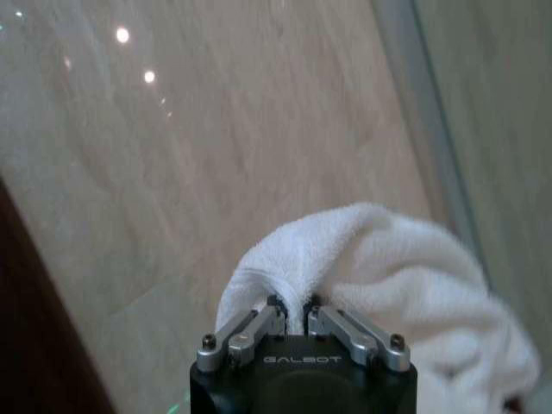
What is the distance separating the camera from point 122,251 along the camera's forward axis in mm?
403

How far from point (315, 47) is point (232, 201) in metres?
0.23

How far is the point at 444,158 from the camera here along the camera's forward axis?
18.72 inches

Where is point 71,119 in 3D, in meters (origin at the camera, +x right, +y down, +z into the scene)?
(-0.286, -0.092, 0.380)

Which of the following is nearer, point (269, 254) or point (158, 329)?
point (269, 254)

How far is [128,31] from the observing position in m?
0.39

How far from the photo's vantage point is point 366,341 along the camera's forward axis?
5.10 inches

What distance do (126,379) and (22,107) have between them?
31.4 centimetres

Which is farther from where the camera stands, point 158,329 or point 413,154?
point 413,154

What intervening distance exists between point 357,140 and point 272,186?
15.8 centimetres

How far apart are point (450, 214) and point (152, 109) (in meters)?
0.51

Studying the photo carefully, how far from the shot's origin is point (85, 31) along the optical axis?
378 millimetres

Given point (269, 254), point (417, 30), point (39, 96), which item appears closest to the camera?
point (269, 254)

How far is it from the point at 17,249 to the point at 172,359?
230mm

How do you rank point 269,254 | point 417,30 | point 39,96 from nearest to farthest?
point 269,254
point 39,96
point 417,30

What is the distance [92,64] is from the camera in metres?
0.38

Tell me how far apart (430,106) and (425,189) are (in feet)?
0.35

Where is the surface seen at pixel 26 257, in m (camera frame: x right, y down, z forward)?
(-0.337, 0.049, 0.369)

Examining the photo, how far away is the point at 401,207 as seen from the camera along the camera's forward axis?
0.49 meters

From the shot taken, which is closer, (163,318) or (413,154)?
(163,318)

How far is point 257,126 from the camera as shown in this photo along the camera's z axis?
1.430 feet

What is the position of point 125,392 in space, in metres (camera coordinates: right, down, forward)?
(-0.229, 0.205, 0.410)

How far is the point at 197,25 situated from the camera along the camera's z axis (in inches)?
16.12
